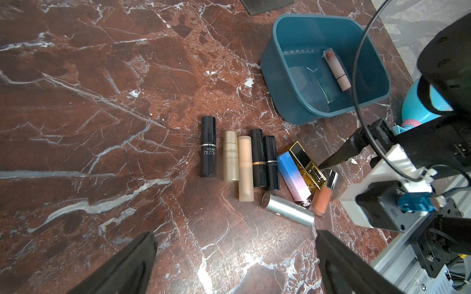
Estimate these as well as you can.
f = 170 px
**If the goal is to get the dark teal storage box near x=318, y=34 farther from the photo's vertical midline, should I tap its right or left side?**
Left

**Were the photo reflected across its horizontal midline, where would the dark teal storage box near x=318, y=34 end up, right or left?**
Right

